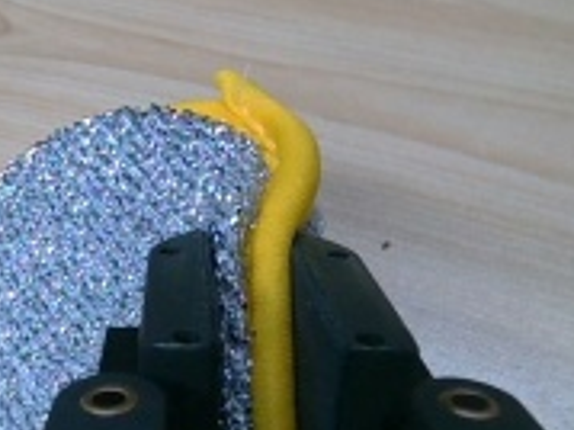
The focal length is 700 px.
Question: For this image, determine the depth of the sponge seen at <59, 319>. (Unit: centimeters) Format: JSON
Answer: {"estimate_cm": 11.0}

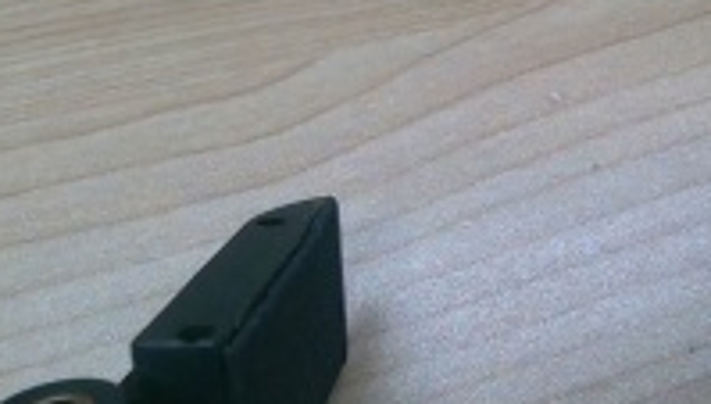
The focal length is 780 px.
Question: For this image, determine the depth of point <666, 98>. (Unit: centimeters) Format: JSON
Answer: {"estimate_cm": 12.4}

